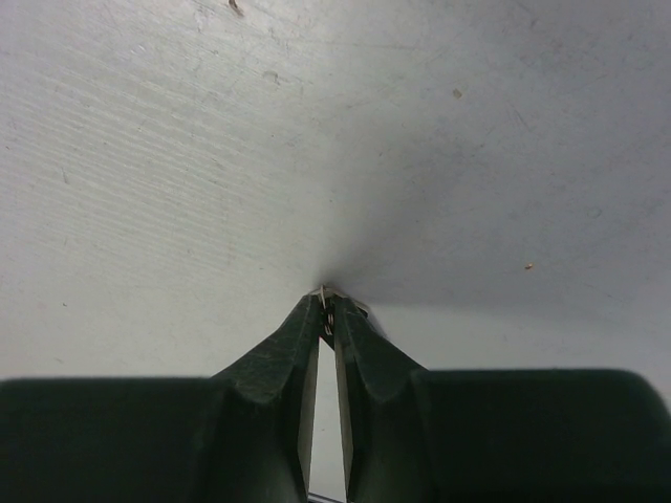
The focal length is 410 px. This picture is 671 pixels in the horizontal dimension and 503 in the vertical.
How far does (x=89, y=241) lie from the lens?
15.5 centimetres

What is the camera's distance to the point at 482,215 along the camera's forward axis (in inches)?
4.81

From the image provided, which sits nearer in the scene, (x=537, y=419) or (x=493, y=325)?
(x=537, y=419)

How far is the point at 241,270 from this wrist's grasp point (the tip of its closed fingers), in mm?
34

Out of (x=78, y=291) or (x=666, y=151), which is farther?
(x=78, y=291)

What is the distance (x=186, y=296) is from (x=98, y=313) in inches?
2.11

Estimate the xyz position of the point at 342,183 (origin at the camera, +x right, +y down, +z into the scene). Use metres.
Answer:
(0.003, -0.019, 0.121)

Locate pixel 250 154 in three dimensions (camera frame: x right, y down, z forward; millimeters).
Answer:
(-24, -27, 119)

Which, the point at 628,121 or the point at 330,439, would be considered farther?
the point at 330,439

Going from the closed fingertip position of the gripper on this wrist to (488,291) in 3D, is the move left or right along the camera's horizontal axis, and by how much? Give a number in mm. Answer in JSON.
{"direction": "right", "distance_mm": 57}

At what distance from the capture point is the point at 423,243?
0.133m

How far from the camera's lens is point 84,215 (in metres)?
0.146

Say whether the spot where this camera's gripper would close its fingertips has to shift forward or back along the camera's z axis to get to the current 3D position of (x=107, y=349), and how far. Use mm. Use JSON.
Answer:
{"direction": "forward", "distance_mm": 66}

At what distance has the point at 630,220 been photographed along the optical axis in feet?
0.381

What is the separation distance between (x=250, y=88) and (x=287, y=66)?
1.2cm

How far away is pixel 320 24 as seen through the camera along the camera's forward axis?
0.092 metres

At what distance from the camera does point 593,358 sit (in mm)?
162

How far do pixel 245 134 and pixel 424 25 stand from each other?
0.053 meters

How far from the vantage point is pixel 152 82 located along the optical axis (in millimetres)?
107

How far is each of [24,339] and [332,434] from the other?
181 mm

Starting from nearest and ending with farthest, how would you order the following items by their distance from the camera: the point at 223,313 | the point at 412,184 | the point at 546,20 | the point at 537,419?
the point at 537,419 < the point at 546,20 < the point at 412,184 < the point at 223,313

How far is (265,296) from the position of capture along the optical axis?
6.44 inches

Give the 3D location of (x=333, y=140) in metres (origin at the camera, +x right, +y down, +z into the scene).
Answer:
(0.000, -0.030, 0.112)

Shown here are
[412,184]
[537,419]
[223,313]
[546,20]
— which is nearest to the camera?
[537,419]

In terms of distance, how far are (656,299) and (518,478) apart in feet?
0.468

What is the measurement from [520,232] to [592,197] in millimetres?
21

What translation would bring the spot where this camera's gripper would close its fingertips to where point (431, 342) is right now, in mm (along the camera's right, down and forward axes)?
(43, 19, 20)
